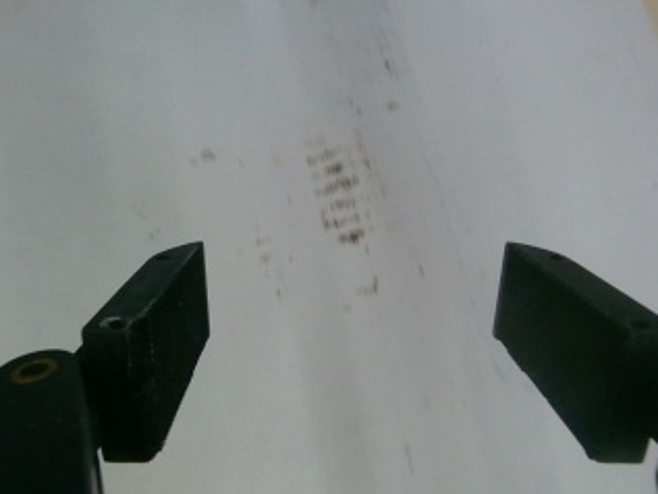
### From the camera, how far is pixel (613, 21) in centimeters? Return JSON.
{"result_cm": 34.1}

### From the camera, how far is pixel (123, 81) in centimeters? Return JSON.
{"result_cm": 28.4}

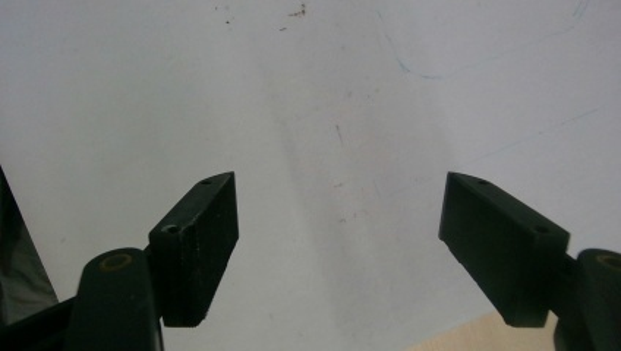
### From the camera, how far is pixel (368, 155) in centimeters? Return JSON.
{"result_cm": 24.6}

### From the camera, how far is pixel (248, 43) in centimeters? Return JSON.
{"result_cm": 23.7}

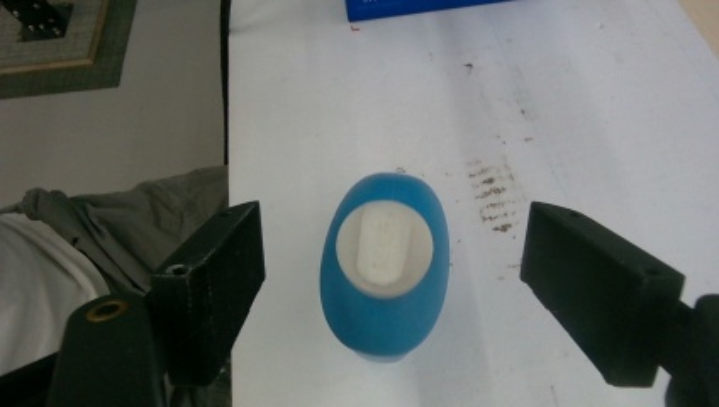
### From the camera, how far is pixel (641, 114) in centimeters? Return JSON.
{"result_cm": 35.2}

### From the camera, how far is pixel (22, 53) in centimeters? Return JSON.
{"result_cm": 132.7}

